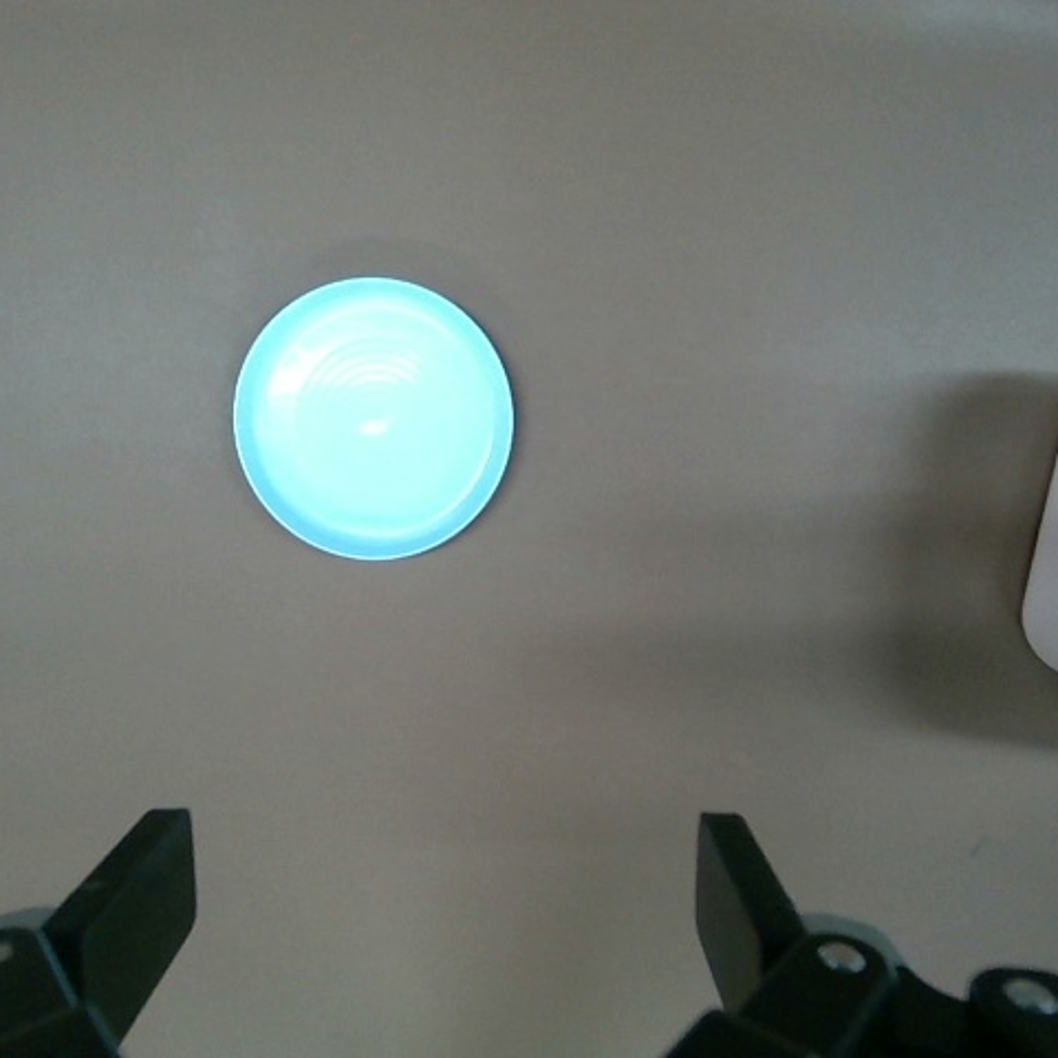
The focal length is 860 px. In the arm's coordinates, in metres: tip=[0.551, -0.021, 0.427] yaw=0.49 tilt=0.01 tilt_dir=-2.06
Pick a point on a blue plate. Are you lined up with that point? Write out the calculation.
Blue plate: at (371, 413)
Going straight down, the gripper lands at: (487, 571)
Error right in the picture ~ -0.076 m
Error up in the picture ~ 0.110 m
Picture right, in the arm's axes = (cos(yaw), sin(yaw)) = (cos(0.49), sin(0.49)) = (0.882, 0.471)
Picture up, in the arm's axes = (-sin(yaw), cos(yaw)) = (-0.471, 0.882)
Move = error right * picture right + error up * picture up = -0.076 * (0.882, 0.471) + 0.110 * (-0.471, 0.882) = (-0.119, 0.061) m
Goal = tip + move = (0.551, -0.021) + (-0.119, 0.061) = (0.432, 0.040) m
Length of the move = sqrt((-0.119)**2 + 0.061**2) = 0.134 m
Lined up (within 0.02 m)? 0.134 >= 0.02, so no
